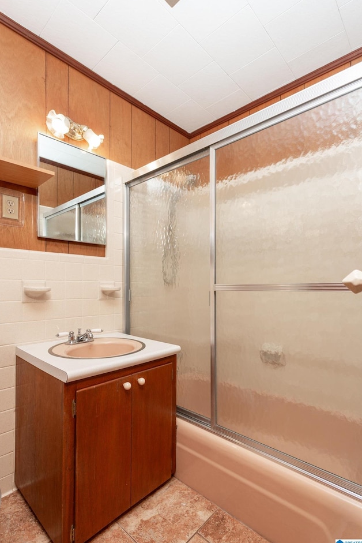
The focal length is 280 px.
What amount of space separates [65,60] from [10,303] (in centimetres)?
150

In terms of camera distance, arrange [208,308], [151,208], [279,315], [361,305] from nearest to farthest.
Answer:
1. [361,305]
2. [279,315]
3. [208,308]
4. [151,208]

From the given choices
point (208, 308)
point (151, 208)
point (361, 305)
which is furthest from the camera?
point (151, 208)

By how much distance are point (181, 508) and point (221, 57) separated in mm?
2513

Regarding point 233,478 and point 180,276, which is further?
point 180,276

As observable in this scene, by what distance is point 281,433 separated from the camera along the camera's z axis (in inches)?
48.7

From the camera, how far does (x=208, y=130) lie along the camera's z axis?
8.35 ft

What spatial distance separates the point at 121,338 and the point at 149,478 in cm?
72

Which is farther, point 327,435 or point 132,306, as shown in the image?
point 132,306

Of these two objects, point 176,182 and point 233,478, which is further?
point 176,182

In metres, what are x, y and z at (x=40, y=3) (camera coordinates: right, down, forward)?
(-0.71, -1.35, 1.43)

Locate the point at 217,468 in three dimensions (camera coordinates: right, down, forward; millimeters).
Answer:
(175, 957, 1367)

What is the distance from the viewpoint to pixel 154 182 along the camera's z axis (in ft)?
6.36

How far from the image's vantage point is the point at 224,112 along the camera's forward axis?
233 centimetres

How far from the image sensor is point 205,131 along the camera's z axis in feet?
8.43

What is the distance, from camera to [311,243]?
118 cm

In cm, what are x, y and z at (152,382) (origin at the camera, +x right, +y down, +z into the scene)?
(-14, 54, 137)

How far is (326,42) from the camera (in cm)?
166

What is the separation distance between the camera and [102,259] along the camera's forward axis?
191 centimetres

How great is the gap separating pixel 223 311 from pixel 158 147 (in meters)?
1.61

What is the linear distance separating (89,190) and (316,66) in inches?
66.3

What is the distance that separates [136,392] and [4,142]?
145 cm

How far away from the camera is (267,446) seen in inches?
50.1
